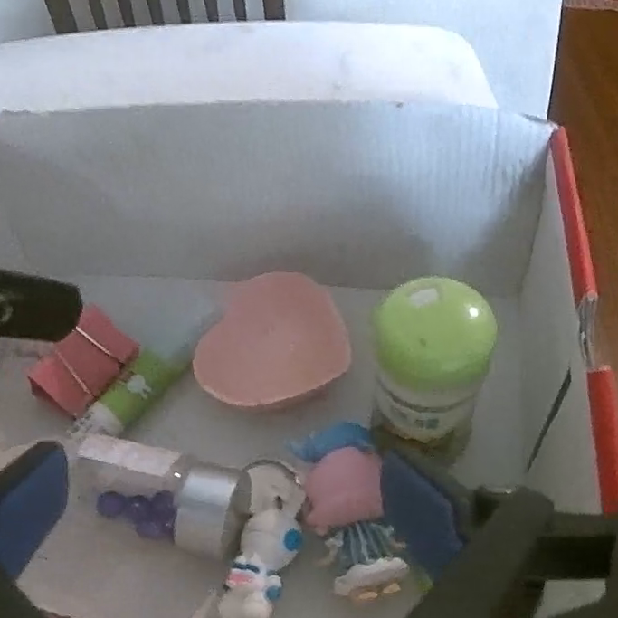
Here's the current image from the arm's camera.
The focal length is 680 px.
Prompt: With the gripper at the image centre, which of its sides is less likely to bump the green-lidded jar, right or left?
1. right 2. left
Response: 2.

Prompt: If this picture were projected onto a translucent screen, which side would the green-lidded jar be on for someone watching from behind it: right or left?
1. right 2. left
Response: 2.

